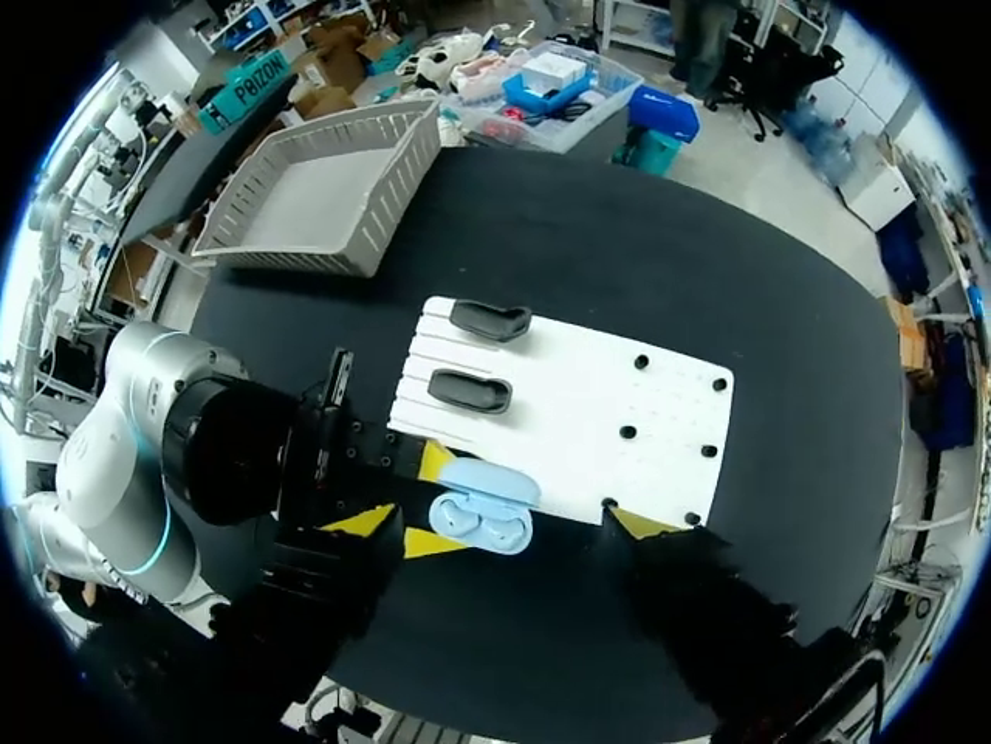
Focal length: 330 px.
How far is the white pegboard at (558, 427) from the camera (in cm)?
28.0
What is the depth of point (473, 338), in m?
0.28
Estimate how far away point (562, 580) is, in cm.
24.7
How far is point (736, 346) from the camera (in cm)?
26.4
